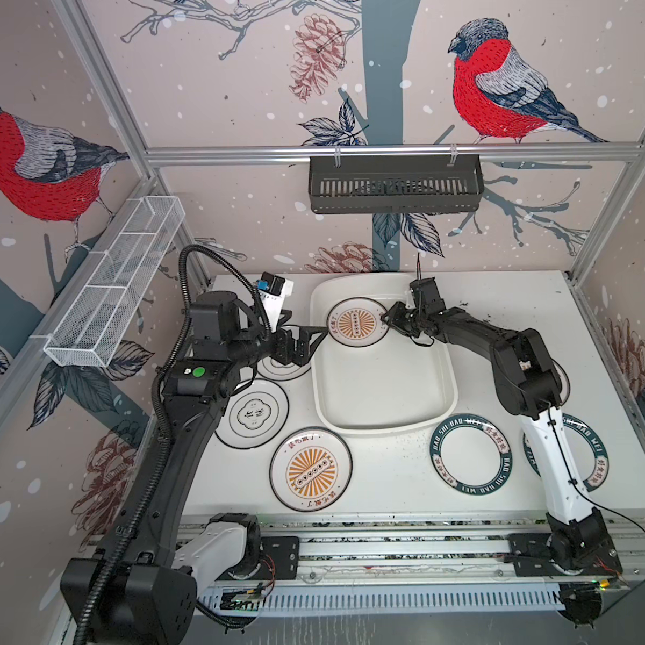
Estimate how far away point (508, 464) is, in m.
0.848
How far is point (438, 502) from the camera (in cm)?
81.8
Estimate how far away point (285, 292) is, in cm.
64.5
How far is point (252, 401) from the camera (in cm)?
96.2
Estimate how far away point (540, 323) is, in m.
1.112
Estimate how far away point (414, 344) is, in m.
0.973
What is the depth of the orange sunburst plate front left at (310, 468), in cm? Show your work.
Edges: (269, 468), (352, 468)
Physical size: about 18.2 cm
Size in the image = 352 - 269 = 83 px
Focal length: about 390 px
Distance from the camera = focal length * physical size / size in the image = 390 * 18.2 / 83 = 85.5 cm
